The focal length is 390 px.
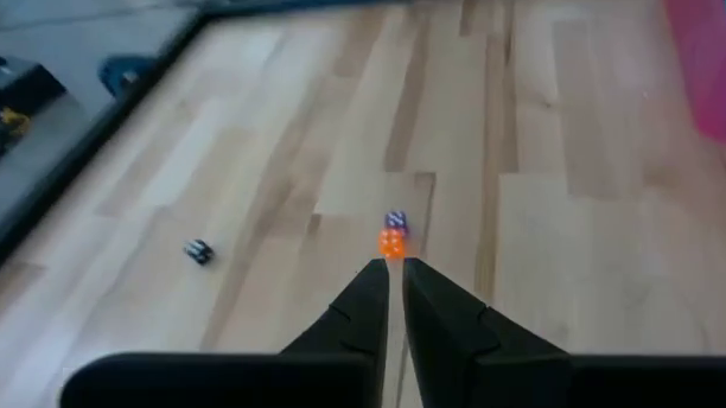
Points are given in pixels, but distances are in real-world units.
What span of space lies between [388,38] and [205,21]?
0.988ft

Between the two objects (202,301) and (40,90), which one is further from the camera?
(40,90)

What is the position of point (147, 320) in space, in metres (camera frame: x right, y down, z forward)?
(-0.149, 0.081, 0.263)

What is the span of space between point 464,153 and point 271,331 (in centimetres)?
18.7

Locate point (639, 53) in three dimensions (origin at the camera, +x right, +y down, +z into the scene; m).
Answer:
(0.230, -0.124, 0.317)

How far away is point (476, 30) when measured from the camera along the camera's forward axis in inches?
15.41

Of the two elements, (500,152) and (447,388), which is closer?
(447,388)

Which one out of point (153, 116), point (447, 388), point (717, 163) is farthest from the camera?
point (153, 116)

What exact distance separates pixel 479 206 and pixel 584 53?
0.189 m

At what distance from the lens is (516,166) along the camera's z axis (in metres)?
0.274

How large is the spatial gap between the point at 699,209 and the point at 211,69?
0.483 m

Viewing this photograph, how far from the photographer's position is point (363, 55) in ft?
1.341

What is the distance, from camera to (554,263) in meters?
0.225

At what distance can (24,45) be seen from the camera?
338.2cm

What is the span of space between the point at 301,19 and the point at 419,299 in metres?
0.495

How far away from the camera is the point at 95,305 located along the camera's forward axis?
0.924 feet

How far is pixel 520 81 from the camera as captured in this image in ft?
1.080

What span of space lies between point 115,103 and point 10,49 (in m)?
4.331

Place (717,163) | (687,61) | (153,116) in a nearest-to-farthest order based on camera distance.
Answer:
1. (717,163)
2. (687,61)
3. (153,116)

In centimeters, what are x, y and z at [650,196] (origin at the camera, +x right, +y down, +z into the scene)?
(17.8, -0.5, 23.7)

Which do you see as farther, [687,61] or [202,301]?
[687,61]

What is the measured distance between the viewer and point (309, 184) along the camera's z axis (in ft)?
1.014

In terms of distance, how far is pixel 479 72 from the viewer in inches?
13.72
